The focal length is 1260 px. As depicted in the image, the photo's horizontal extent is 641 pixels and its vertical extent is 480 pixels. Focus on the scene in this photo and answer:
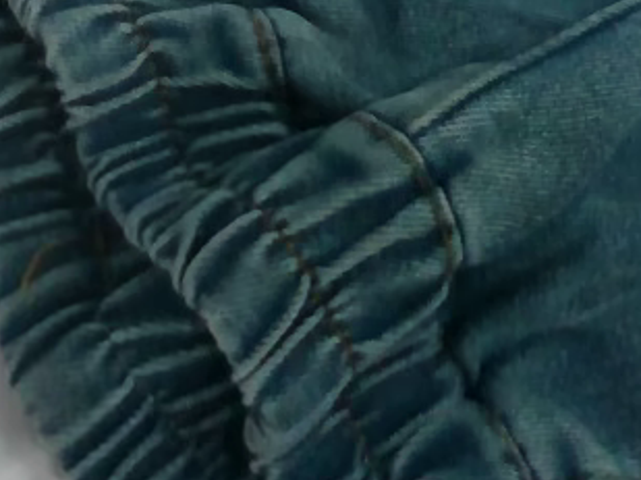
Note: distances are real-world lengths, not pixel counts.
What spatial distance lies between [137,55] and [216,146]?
2.1 centimetres

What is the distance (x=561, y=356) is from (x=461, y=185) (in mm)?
35

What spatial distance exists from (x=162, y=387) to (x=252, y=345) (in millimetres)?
17

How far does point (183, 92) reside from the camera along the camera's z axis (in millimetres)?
219

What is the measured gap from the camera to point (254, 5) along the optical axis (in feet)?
0.780

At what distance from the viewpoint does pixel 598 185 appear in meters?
0.246

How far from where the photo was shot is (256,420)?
0.204 metres

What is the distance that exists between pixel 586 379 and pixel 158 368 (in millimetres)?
76

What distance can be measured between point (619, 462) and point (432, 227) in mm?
51

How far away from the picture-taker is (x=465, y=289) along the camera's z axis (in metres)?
0.230

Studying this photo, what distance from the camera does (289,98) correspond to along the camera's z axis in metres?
0.231

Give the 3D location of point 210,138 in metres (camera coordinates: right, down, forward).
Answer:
(-0.019, -0.018, 0.221)

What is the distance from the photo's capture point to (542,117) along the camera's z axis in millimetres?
241

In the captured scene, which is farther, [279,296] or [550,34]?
[550,34]

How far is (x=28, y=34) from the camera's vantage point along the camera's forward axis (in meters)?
0.221

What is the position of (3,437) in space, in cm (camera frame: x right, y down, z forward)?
(-5.2, 3.2, 20.7)

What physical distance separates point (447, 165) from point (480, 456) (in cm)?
5.1

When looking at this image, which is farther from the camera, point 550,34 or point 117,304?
point 550,34

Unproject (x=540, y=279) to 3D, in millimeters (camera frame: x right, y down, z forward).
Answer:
(40, 7, 236)

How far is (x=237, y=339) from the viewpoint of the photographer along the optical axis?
0.204 metres

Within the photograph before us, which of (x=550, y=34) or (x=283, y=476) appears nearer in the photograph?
(x=283, y=476)
